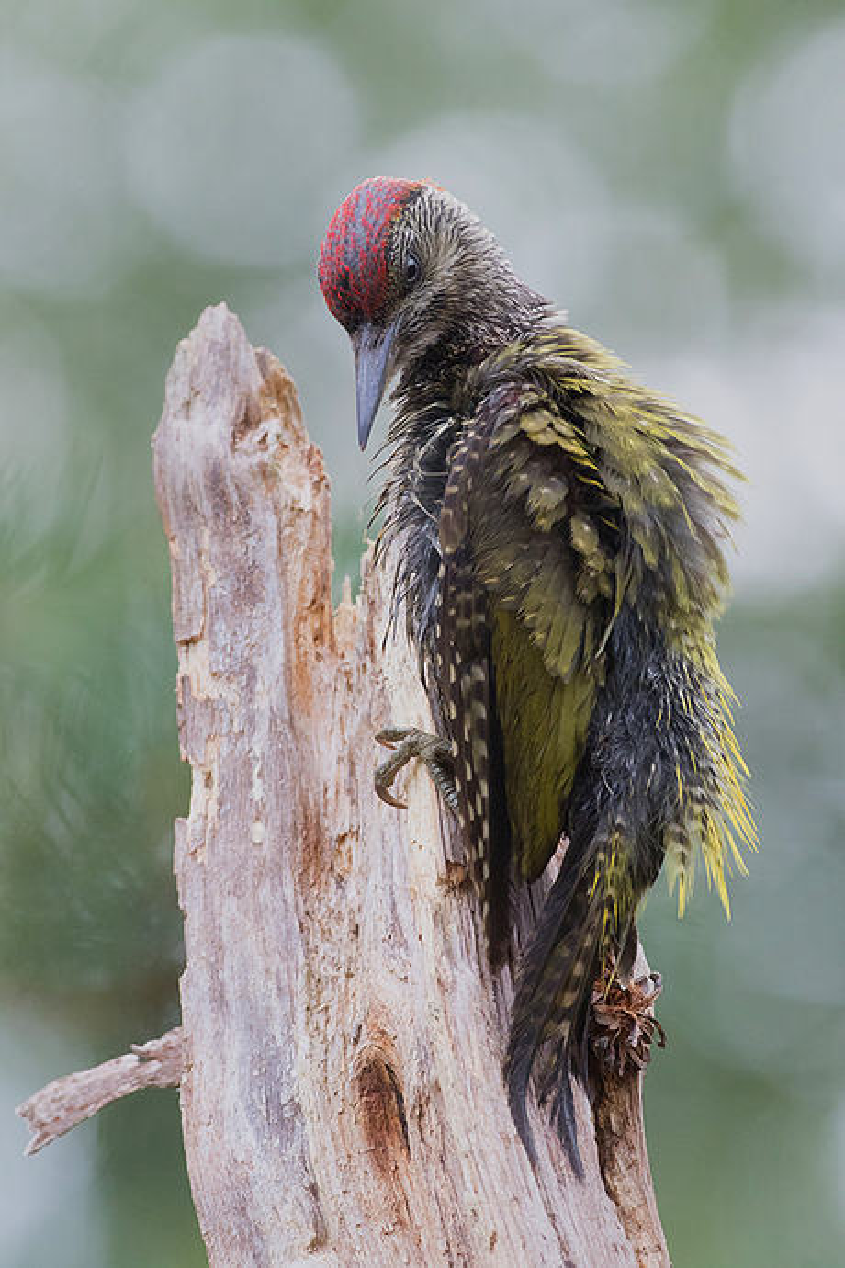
Operator: How wide must the gripper open to fit around the woodpecker at pixel <548, 603>?
Robot: The real-world width of the woodpecker at pixel <548, 603> is close to 8.6 cm.
Operator: How far is the woodpecker at pixel <548, 603> from where the picture was taken?
Robot: The distance from the camera to the woodpecker at pixel <548, 603> is 31.7 cm.
